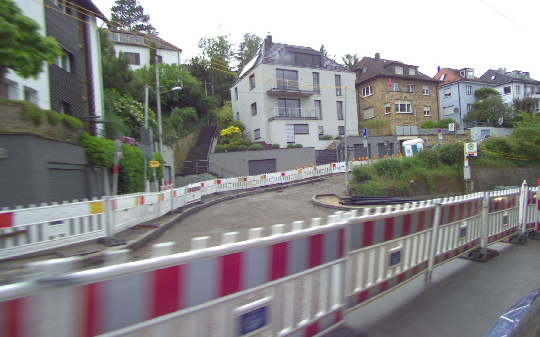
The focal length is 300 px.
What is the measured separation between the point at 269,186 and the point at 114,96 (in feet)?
45.1

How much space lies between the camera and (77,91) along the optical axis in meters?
15.2

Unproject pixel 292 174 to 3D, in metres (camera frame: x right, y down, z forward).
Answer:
(1.98, 0.55, 26.75)

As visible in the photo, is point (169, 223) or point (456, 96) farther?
point (456, 96)

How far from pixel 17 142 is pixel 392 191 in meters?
16.7

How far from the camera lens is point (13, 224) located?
6.02m

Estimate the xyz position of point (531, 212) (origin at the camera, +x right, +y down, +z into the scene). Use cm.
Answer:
(603, 98, 692)

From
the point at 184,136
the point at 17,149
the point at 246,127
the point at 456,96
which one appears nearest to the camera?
the point at 17,149

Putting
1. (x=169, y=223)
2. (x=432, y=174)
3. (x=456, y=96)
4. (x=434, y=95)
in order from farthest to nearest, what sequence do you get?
(x=456, y=96) → (x=434, y=95) → (x=432, y=174) → (x=169, y=223)

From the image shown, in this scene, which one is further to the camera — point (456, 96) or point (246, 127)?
point (456, 96)

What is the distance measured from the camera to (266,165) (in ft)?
92.2

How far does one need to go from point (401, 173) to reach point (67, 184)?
17.6m

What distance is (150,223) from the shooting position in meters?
9.78

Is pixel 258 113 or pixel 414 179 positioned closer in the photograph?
pixel 414 179

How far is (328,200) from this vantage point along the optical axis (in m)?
16.8

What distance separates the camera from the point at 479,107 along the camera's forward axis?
4726cm

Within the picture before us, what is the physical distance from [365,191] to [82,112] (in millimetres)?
15630

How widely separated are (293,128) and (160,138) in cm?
1379

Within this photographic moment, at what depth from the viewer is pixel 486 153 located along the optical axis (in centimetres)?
2377

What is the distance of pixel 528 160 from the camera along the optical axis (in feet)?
83.6

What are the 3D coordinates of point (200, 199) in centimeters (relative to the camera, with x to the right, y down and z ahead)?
(-418, 177, 1793)

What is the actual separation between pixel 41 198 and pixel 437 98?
49.8m

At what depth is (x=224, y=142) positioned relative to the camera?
3033cm
